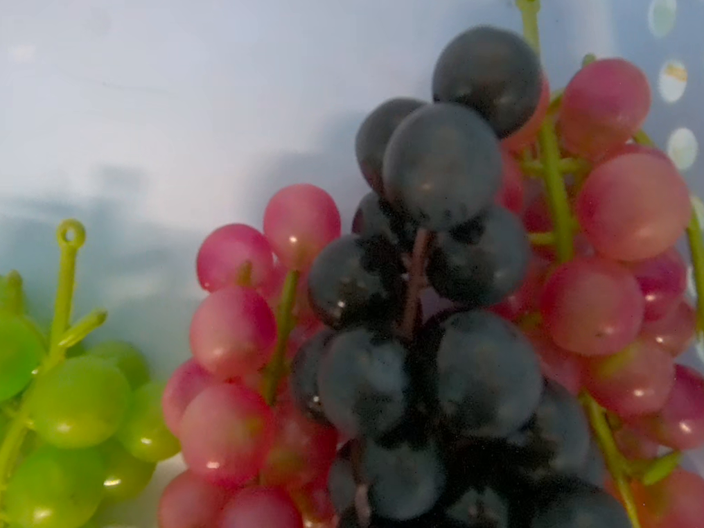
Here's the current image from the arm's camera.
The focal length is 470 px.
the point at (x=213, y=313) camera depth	9 centimeters
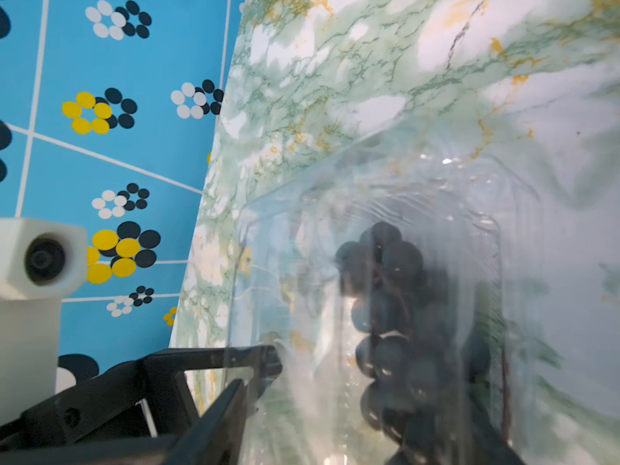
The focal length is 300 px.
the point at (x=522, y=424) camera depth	11 centimeters
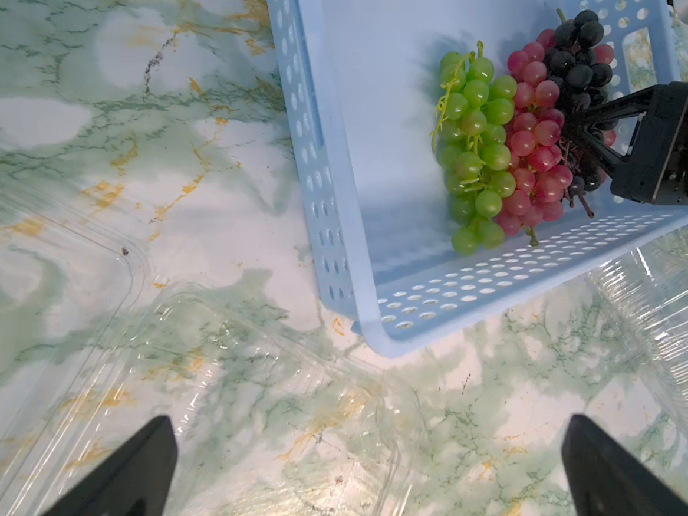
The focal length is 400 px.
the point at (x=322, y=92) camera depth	17 centimeters
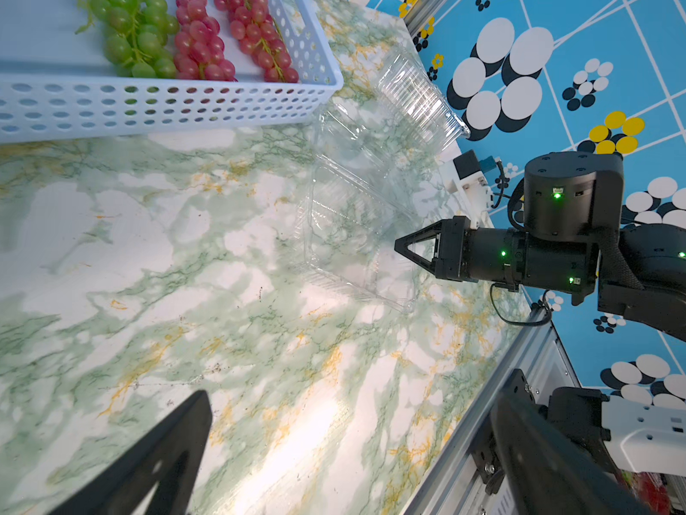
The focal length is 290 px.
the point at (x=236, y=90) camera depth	28 centimeters
